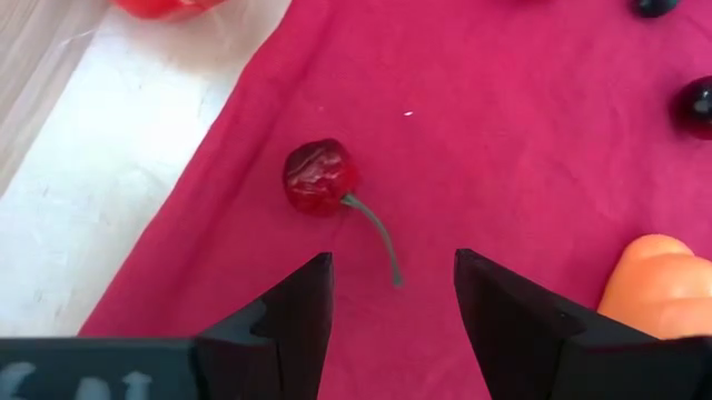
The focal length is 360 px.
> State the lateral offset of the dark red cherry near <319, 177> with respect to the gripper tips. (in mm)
Left by 22 millimeters
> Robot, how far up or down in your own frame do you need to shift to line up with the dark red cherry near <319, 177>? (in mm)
Up by 25 millimeters
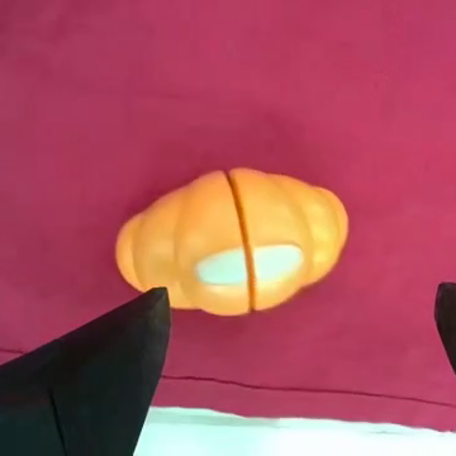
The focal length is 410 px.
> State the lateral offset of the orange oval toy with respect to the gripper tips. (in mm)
Left by 18 millimeters
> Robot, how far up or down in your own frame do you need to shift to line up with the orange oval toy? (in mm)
Up by 15 millimeters
